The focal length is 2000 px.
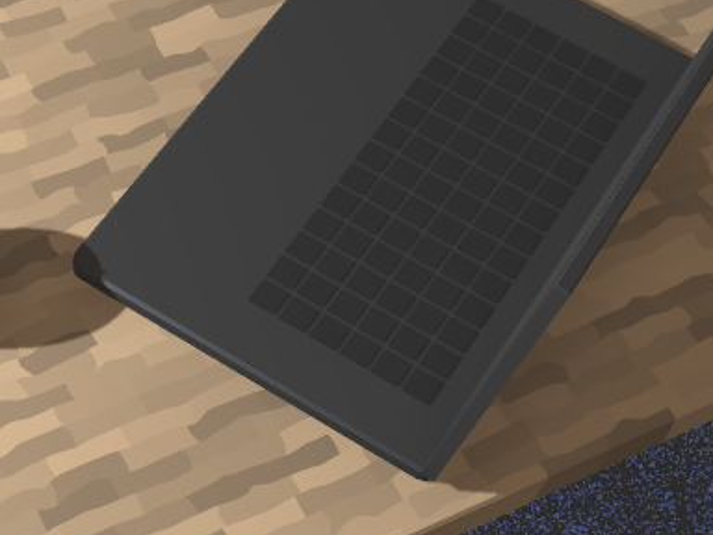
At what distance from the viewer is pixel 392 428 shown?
1039 mm

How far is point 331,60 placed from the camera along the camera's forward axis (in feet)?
3.824

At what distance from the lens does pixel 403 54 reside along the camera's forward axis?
117.5 cm

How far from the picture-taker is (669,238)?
3.753 feet

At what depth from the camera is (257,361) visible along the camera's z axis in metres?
1.049

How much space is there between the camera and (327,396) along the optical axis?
104.3 cm

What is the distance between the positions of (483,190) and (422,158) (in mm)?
39

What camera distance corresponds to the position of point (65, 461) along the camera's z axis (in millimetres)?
1015

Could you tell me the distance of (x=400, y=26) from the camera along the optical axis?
46.71 inches

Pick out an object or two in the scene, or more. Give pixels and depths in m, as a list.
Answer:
- laptop (407, 179): 1.125 m

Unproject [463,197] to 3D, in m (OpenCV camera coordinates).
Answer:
(0.059, -0.039, 1.124)

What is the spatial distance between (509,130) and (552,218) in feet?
0.205

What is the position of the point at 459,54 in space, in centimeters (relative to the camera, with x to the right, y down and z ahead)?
(6.0, -12.5, 118.0)
